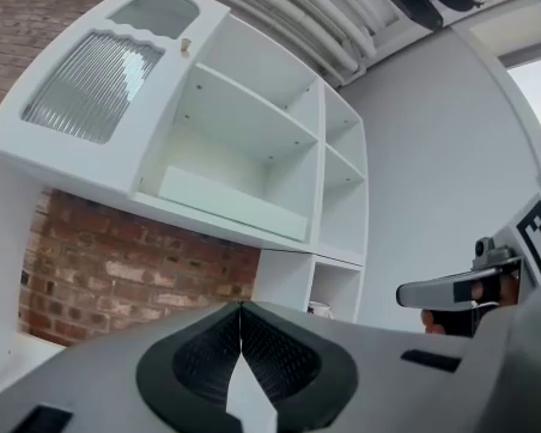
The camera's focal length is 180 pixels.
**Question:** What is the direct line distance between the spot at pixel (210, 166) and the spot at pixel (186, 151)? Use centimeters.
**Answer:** 9.1 centimetres.

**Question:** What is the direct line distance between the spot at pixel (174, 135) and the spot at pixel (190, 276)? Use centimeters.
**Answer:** 46.5 centimetres.

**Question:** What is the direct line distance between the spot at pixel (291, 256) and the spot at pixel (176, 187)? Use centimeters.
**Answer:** 35.2 centimetres.

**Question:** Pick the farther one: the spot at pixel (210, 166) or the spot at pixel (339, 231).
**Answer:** The spot at pixel (339, 231).

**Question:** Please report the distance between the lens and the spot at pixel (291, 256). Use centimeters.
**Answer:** 49.8 centimetres.

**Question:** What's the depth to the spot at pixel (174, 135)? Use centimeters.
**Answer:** 48.3 centimetres.

